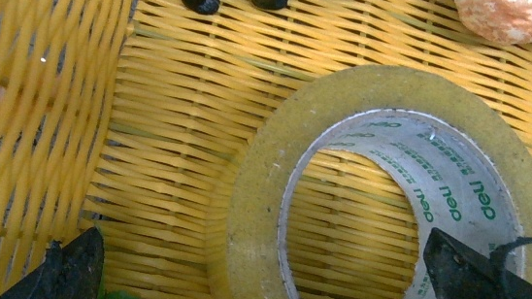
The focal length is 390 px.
Is the pointing axis of your fingers within 3.1 centimetres of the yellow basket near column 105, row 107?
Options: No | Yes
No
how much to nudge the hand left or right for the tape near column 461, row 166
Options: left: 7 centimetres | right: 7 centimetres
right: 7 centimetres
How much further along its pointing direction must the tool tip go to reach the level of the tape near column 461, row 166?
Options: 11 centimetres | 6 centimetres | 4 centimetres | 2 centimetres
4 centimetres
